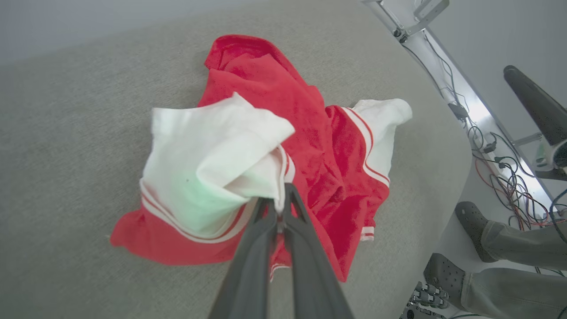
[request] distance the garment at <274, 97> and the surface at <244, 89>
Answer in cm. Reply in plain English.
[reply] The distance of the garment at <274, 97> from the surface at <244, 89> is about 3.0 cm.
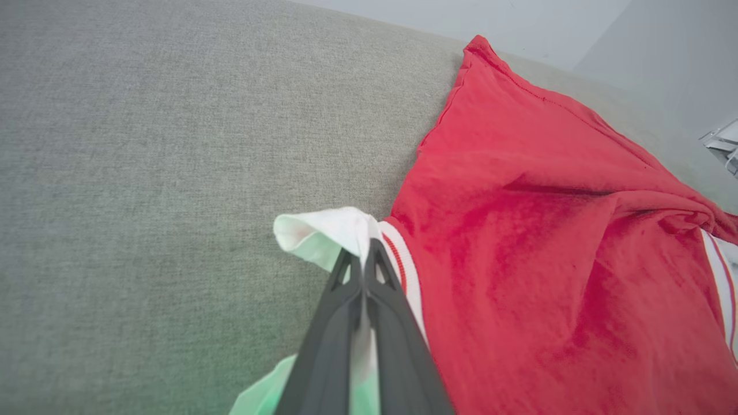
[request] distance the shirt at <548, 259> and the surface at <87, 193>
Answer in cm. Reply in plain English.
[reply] The distance of the shirt at <548, 259> from the surface at <87, 193> is about 24.8 cm.
